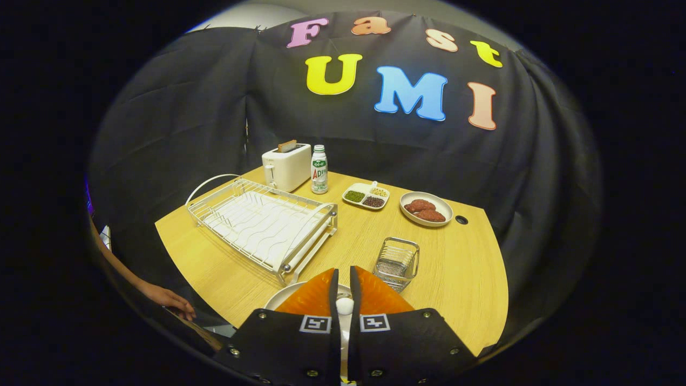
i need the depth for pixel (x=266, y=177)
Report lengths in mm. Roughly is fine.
~613 mm

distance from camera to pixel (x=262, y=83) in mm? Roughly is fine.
~783 mm

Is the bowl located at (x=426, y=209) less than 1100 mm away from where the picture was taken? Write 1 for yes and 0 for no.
1

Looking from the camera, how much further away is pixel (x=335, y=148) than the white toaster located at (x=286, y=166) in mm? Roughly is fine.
~315 mm

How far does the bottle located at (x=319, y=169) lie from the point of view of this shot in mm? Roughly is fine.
~621 mm

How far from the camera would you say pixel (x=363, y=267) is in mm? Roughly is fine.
~364 mm

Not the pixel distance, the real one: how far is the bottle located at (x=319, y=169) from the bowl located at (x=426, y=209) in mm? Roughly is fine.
~413 mm

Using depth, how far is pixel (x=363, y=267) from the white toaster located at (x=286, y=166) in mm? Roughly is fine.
~452 mm

